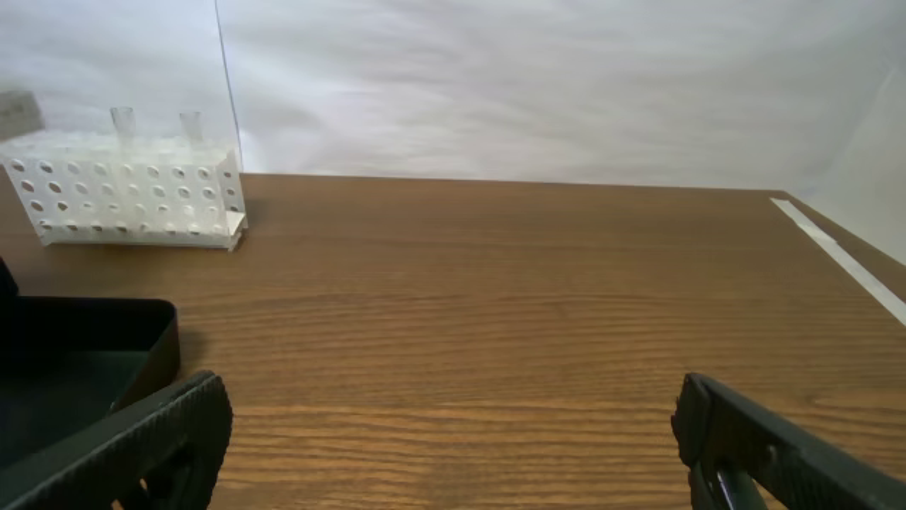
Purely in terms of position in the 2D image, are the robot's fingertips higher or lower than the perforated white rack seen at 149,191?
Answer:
Lower
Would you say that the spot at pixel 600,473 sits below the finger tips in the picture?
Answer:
Yes
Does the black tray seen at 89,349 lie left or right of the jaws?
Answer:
Left
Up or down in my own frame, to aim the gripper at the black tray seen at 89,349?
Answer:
Down
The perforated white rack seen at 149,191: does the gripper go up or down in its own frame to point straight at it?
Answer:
Down
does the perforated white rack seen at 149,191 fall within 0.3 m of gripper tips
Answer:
No
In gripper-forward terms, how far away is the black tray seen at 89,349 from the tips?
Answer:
0.180 m
